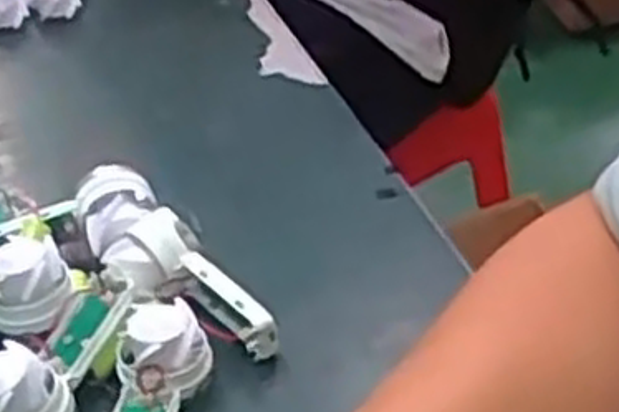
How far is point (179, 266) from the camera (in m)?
0.50
